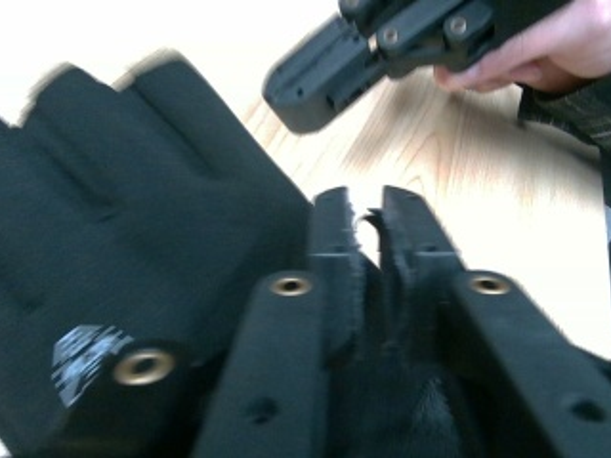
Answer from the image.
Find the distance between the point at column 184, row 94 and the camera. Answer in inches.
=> ~7 inches
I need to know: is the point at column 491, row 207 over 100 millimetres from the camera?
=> Yes
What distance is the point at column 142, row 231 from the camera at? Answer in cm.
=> ~16 centimetres
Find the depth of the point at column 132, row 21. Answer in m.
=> ~0.21 metres
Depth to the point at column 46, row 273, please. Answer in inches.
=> ~5 inches
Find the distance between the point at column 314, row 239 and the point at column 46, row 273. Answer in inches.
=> ~4 inches
